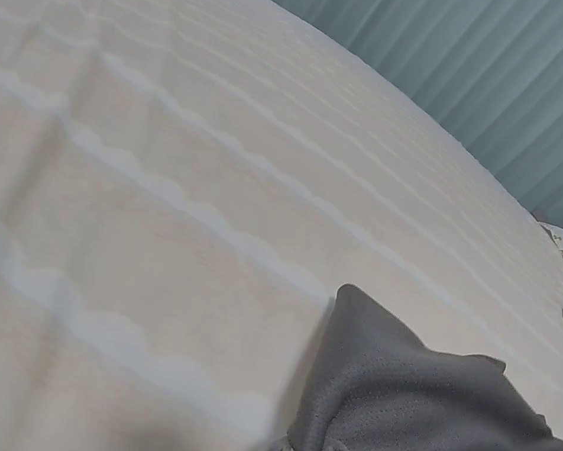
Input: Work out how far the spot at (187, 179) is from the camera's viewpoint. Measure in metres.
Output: Estimated at 0.170 metres.
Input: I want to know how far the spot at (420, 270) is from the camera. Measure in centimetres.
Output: Around 22.9 centimetres.
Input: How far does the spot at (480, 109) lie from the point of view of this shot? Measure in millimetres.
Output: Around 1275 millimetres.
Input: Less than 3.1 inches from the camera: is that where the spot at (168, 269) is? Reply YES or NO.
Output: NO
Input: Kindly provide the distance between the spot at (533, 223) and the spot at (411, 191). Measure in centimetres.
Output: 109.1 centimetres or so.
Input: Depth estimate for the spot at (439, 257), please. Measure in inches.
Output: Estimated at 10.5 inches.
